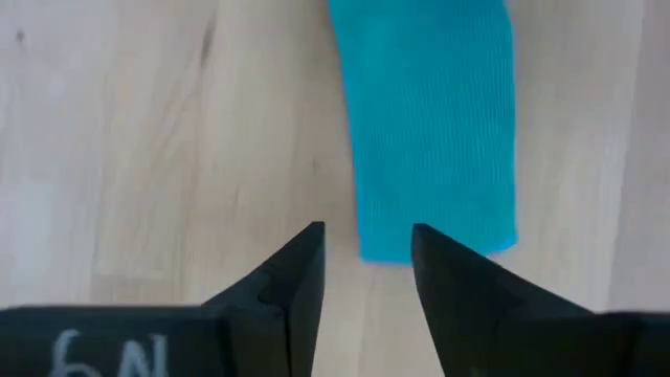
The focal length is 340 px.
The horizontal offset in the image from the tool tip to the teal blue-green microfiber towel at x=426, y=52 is 0.039 meters to the right.
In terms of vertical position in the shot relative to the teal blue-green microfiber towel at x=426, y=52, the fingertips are further down.
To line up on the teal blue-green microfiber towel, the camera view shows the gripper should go up.
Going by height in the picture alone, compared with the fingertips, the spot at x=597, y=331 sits lower.
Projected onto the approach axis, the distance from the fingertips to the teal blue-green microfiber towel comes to 0.103 meters.
